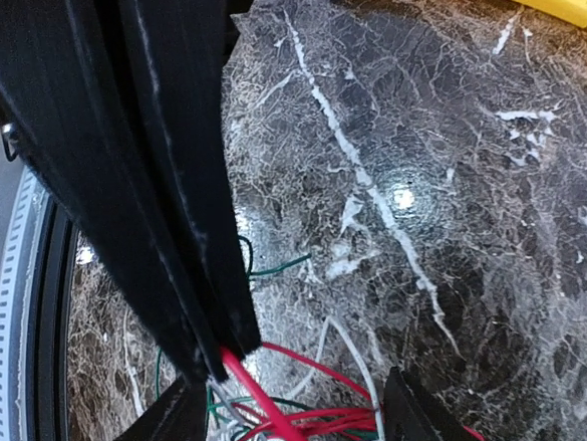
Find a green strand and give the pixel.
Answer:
[276,269]

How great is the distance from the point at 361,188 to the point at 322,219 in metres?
0.03

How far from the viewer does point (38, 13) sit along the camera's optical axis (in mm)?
27

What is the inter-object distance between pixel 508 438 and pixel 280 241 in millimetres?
149

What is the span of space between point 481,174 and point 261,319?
0.13 m

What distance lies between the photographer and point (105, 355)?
184 millimetres

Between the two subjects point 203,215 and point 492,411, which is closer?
point 203,215

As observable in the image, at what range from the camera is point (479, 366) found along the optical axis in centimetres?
12.7

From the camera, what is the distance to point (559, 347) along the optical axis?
4.61 inches

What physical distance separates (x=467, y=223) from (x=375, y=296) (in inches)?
2.25

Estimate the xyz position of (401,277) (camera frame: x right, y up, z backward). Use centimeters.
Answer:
(5.0, -2.7, -15.3)

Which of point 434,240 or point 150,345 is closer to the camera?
point 434,240

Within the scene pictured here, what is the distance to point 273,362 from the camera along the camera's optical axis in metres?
0.15

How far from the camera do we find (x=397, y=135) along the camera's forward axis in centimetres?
18.1

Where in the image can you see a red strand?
(245, 381)

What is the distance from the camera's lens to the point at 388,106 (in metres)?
0.19

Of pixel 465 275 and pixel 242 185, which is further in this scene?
pixel 242 185

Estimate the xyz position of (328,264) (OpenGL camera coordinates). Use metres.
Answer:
(0.017, -0.021, -0.166)

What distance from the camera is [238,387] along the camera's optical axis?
0.509 feet
